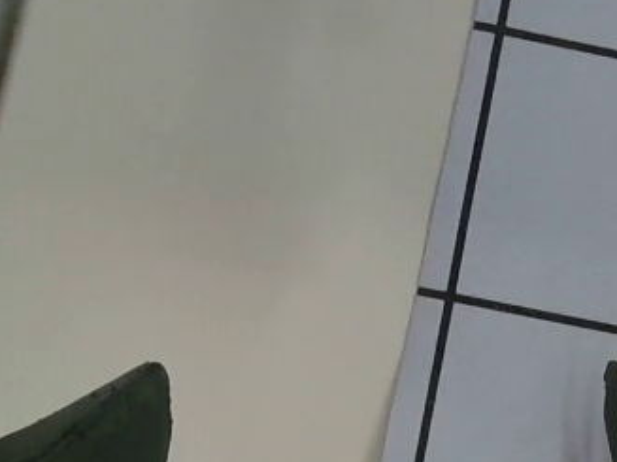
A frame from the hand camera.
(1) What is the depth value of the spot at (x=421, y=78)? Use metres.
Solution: roughly 0.226 metres
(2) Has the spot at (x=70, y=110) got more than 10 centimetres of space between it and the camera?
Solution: yep
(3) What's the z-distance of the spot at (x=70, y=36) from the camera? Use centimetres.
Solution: roughly 24.1 centimetres
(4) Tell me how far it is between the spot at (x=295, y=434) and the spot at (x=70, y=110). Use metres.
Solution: roughly 0.122 metres
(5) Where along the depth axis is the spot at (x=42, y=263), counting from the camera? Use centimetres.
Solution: roughly 23.9 centimetres
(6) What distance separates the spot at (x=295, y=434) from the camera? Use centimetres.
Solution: roughly 22.5 centimetres
